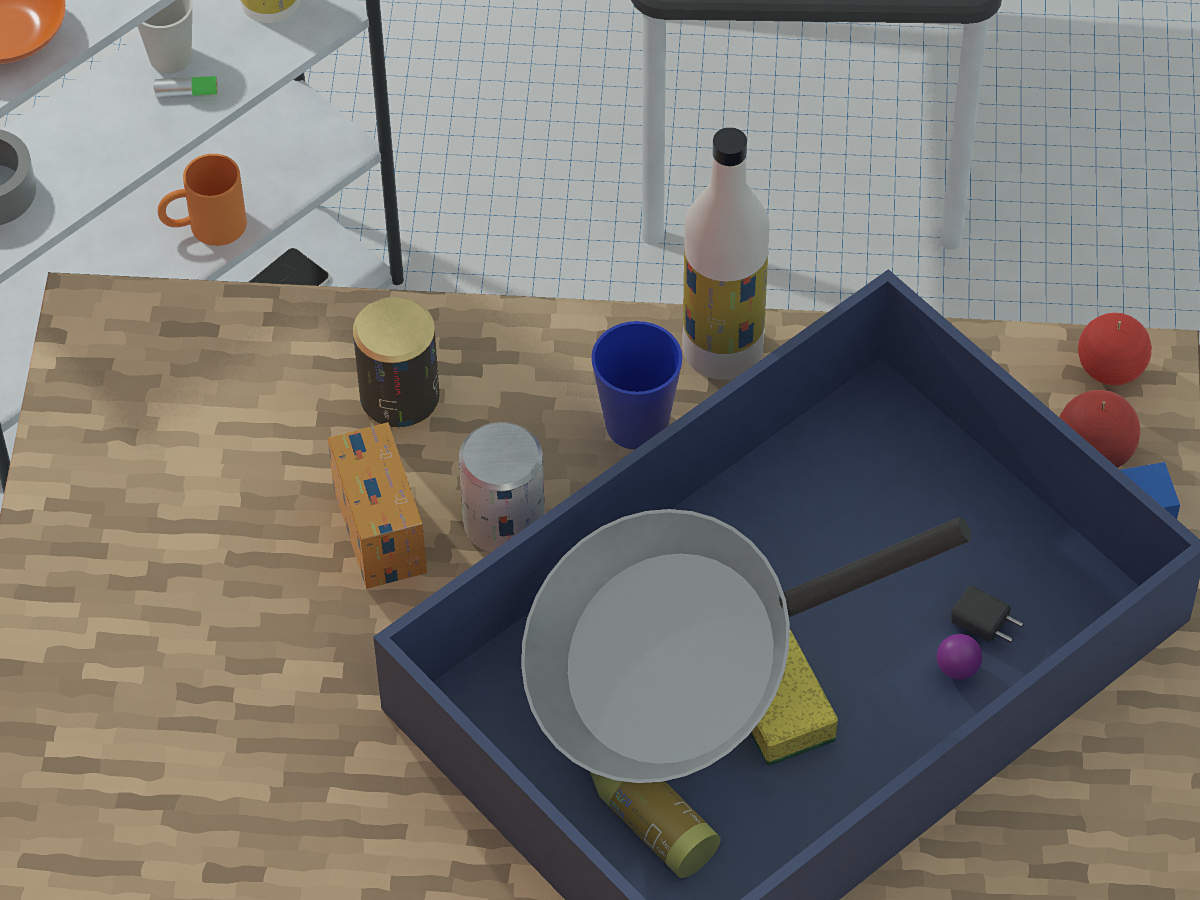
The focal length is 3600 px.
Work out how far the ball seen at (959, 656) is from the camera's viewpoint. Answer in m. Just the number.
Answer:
3.13
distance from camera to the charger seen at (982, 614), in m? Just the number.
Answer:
3.18
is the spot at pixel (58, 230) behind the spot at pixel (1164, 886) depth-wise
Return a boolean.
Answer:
True
